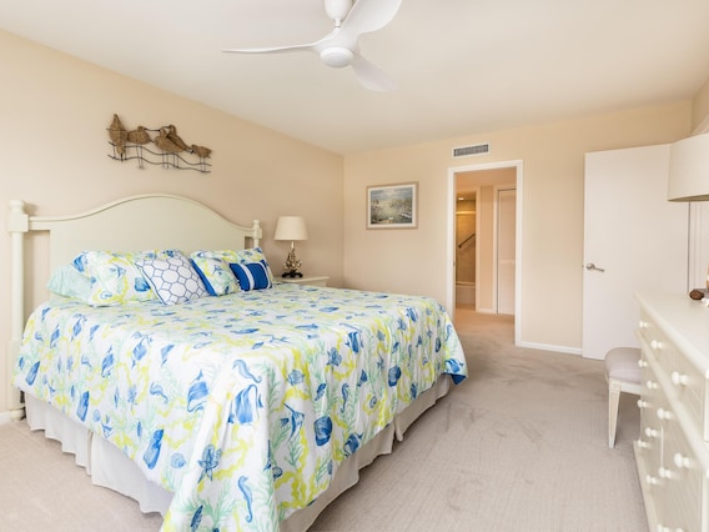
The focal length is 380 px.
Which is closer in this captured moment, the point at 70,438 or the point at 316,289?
the point at 70,438

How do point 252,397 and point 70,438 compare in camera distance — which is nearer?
point 252,397

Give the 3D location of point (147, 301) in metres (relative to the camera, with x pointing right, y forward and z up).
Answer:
(-1.27, 2.35, -0.22)

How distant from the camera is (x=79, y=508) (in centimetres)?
158

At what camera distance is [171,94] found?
317cm

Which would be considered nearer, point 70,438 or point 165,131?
point 70,438

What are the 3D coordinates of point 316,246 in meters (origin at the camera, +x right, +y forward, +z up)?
(-0.49, 4.84, 0.25)

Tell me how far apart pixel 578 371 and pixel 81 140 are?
14.1 ft

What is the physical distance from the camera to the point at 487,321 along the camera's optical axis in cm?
551

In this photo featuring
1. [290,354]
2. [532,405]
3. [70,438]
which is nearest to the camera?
[290,354]

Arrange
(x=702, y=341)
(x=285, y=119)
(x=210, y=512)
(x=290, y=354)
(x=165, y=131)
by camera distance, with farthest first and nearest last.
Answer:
(x=285, y=119), (x=165, y=131), (x=290, y=354), (x=210, y=512), (x=702, y=341)

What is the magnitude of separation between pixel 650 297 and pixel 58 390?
9.39 ft

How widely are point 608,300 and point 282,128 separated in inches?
145

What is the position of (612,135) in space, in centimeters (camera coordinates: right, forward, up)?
(248, 355, 125)

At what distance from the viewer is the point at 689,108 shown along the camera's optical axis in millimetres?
3238

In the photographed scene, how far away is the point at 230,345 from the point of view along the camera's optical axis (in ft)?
4.55

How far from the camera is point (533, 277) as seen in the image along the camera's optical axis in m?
4.02

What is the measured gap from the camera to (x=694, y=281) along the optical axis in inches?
123

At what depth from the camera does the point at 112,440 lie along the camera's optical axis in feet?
5.06

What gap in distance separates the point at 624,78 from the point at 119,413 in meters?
3.85

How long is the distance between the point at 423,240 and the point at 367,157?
1.39 m

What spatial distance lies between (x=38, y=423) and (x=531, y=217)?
4.40 metres

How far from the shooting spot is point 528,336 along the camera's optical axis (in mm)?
4043
